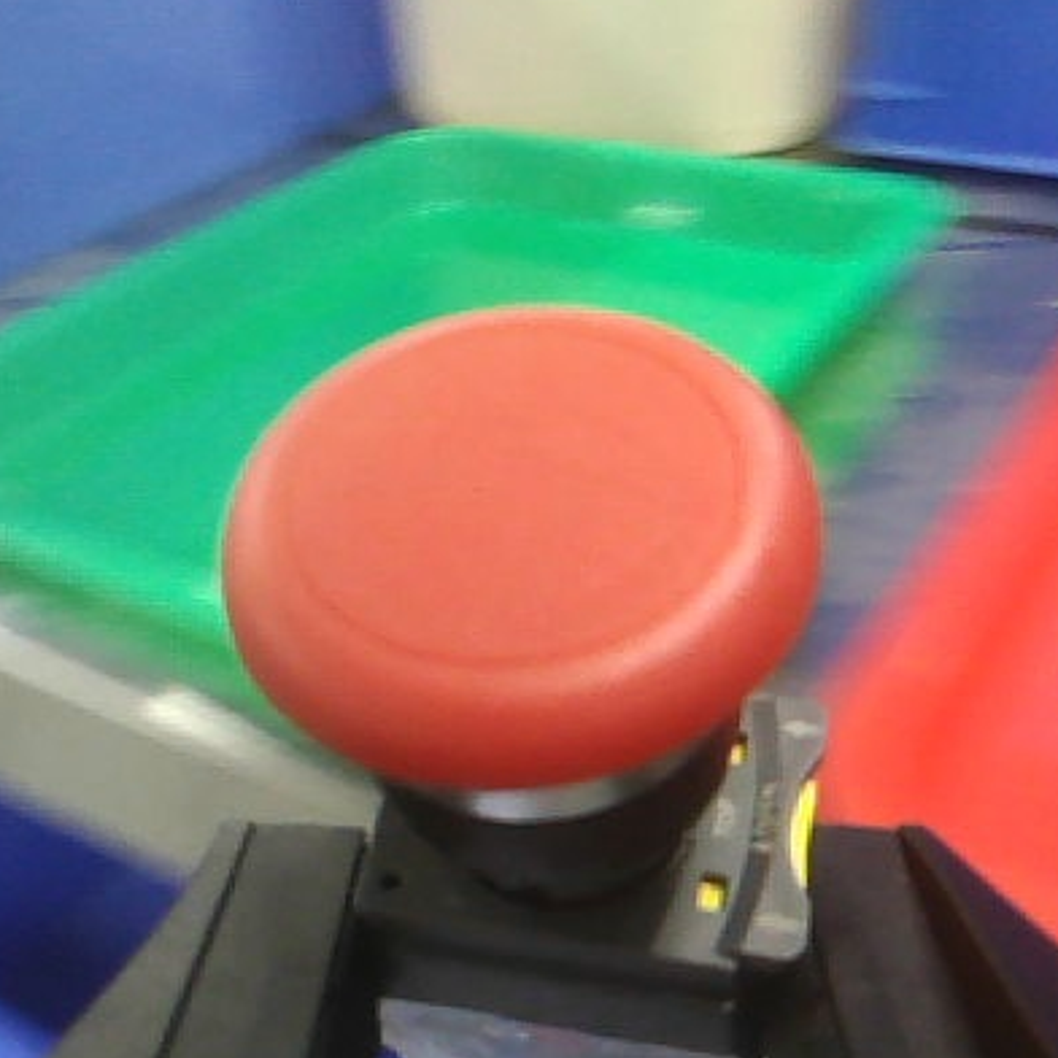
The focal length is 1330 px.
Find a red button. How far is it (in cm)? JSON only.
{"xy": [522, 541], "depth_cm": 7.8}
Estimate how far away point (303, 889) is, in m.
0.10
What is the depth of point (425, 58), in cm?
68.9
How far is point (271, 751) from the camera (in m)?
0.30
